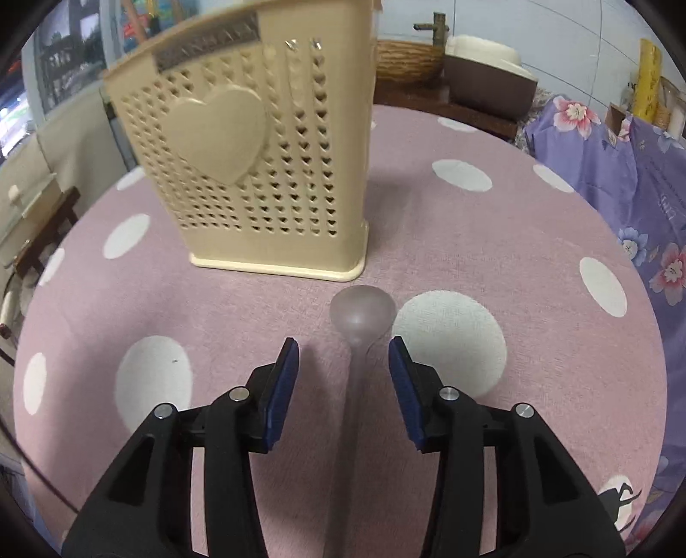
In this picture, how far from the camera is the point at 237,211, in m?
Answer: 0.133m
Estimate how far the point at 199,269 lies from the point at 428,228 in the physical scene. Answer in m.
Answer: 0.178m
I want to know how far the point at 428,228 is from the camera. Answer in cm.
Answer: 19.6cm
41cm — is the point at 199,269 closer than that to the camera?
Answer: yes
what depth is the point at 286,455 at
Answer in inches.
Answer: 4.0in
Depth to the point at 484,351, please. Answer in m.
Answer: 0.131m
